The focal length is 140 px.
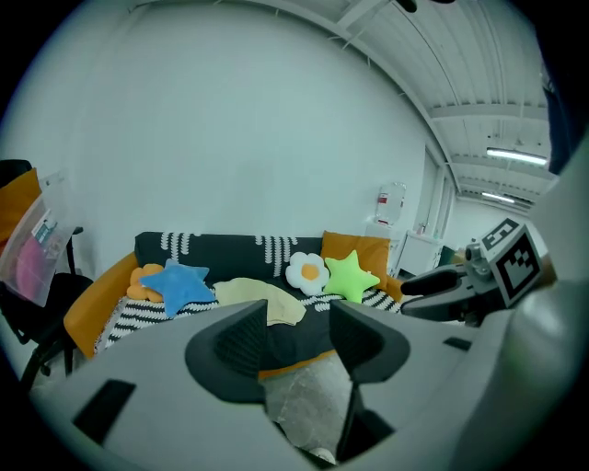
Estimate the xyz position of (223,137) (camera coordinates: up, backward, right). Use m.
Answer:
(0.581, -0.691, -0.438)

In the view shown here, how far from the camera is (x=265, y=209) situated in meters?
0.931

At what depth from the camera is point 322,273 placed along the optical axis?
92.0 centimetres

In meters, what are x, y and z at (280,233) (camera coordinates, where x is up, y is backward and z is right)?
(-0.001, -1.026, -0.113)

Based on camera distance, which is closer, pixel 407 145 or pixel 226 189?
pixel 226 189

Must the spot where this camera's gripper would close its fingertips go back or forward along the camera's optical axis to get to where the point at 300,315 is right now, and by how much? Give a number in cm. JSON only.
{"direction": "forward", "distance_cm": 51.2}

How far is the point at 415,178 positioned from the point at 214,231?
261.8 cm

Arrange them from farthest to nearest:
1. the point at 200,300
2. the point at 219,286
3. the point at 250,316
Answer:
1. the point at 219,286
2. the point at 200,300
3. the point at 250,316

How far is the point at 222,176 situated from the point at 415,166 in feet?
8.100

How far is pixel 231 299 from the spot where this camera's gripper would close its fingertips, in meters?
0.684

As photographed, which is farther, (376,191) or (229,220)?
(376,191)

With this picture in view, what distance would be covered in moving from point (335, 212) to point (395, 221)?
664mm

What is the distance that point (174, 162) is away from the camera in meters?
0.616

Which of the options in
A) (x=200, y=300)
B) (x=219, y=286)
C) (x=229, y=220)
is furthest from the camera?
(x=229, y=220)

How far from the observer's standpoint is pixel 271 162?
33.73 inches

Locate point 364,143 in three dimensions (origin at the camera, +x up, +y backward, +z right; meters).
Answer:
(0.854, -1.102, 0.657)

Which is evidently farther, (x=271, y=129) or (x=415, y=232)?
(x=415, y=232)

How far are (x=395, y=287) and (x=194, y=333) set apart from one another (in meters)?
1.031

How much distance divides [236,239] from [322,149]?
0.910m

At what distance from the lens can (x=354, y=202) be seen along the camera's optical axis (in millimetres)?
1243

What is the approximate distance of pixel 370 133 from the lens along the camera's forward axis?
1.099 meters

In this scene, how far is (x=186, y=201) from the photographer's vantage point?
71.1 cm

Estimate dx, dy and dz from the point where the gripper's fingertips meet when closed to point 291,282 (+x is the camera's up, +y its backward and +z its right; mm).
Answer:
(-257, -727, -34)

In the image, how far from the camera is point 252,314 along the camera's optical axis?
72 millimetres

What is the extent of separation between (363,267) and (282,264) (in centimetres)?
56.7

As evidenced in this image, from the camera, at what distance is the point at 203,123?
2.019 ft

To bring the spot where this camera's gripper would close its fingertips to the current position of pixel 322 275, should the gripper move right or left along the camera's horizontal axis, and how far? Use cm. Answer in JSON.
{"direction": "right", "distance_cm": 17.6}
